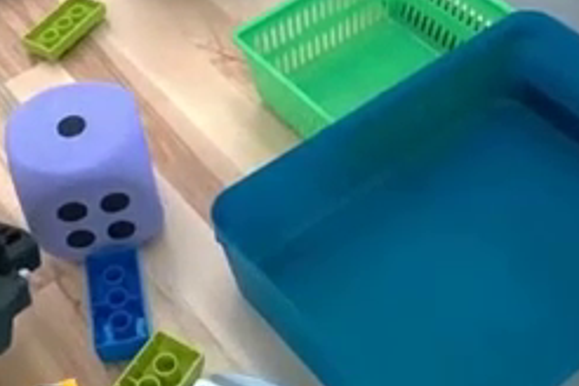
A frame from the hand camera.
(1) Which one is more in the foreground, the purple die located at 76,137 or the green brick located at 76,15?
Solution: The purple die is closest.
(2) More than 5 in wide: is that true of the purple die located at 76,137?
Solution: No
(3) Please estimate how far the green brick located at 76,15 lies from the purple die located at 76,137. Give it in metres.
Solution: 0.213 m or so.
